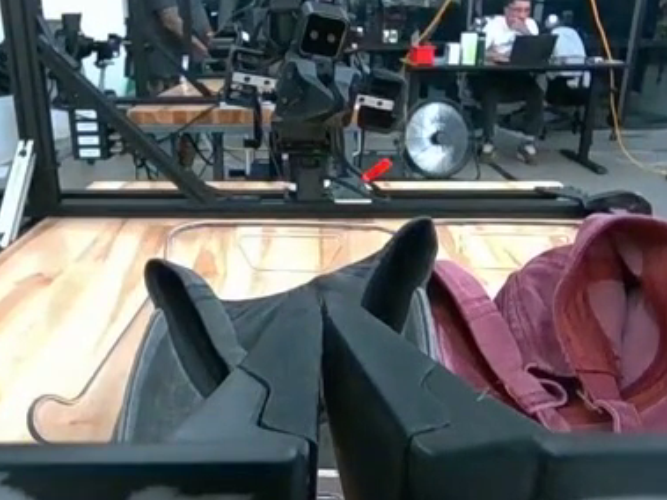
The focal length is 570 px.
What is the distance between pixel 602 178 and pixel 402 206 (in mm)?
4270

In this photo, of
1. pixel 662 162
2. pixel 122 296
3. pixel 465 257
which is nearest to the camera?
pixel 122 296

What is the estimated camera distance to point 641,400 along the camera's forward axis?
30.6 centimetres

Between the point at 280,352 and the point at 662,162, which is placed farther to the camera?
the point at 662,162

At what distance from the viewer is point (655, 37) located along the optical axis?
4.844 meters

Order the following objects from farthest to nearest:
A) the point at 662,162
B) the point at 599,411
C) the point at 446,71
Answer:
the point at 662,162 → the point at 446,71 → the point at 599,411

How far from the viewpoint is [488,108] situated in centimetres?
470.2

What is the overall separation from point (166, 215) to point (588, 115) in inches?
191.98

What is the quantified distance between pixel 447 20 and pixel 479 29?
258 mm

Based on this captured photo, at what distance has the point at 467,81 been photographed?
15.055 feet

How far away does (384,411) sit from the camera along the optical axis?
0.067 meters

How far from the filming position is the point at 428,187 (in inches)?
36.19

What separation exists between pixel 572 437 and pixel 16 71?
78.9 centimetres

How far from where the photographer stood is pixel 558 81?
495.8 cm

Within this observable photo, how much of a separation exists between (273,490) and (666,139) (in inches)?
232.15

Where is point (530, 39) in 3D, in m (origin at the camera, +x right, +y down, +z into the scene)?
(1.470, -1.588, 4.411)

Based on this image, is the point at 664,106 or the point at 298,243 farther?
the point at 664,106

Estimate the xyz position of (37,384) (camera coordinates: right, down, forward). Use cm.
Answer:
(-21.6, 9.8, 40.1)

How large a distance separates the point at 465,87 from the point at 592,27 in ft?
3.590

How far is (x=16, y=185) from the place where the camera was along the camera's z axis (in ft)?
2.252

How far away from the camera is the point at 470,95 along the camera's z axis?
15.314 feet

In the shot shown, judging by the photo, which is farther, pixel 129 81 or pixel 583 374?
pixel 129 81

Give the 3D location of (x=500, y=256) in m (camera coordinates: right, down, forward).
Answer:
(0.183, 0.006, 0.660)
